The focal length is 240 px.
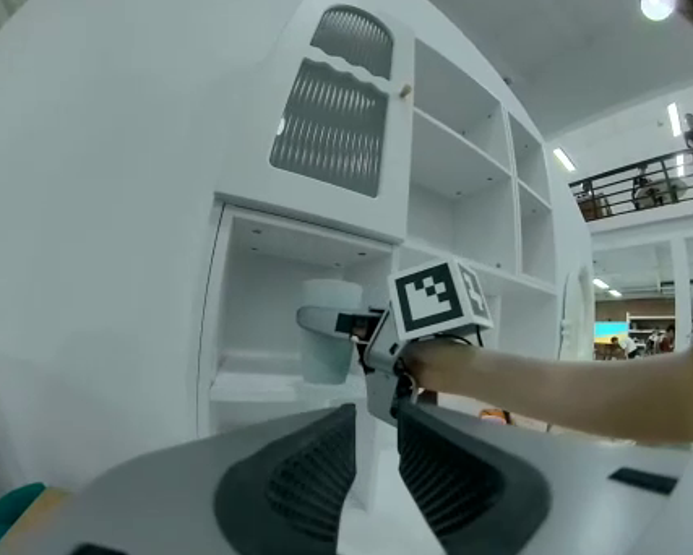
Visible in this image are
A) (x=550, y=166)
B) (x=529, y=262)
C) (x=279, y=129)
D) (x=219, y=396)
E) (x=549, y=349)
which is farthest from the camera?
(x=550, y=166)

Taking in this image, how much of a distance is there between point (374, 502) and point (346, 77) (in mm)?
794

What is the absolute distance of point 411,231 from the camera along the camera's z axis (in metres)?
0.724

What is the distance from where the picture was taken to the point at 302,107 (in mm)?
357

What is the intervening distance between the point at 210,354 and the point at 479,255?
28.34 inches

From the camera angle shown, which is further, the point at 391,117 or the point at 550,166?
the point at 550,166

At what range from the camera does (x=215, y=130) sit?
0.302 metres

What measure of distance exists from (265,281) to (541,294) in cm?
85.5

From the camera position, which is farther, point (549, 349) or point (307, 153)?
point (549, 349)

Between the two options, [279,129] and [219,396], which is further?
[279,129]

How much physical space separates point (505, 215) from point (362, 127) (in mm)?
488

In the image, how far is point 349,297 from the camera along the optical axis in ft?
0.985

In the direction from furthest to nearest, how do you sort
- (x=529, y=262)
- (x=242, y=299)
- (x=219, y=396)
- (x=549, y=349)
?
(x=529, y=262), (x=549, y=349), (x=242, y=299), (x=219, y=396)

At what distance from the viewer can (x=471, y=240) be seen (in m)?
0.715

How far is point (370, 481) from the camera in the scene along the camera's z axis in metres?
0.356

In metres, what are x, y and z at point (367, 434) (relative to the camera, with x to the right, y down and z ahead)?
(0.032, 0.273, 0.381)

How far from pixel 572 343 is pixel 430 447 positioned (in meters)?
1.756

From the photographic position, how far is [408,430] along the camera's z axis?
9.4 cm

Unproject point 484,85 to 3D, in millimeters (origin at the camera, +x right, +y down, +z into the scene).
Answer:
(442, -651, 619)

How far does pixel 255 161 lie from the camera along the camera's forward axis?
0.317m

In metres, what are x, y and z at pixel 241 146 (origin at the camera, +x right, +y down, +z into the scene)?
(-0.149, -0.182, 0.311)

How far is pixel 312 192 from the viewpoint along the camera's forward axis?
13.56 inches

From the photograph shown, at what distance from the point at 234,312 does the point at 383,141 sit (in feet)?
1.489
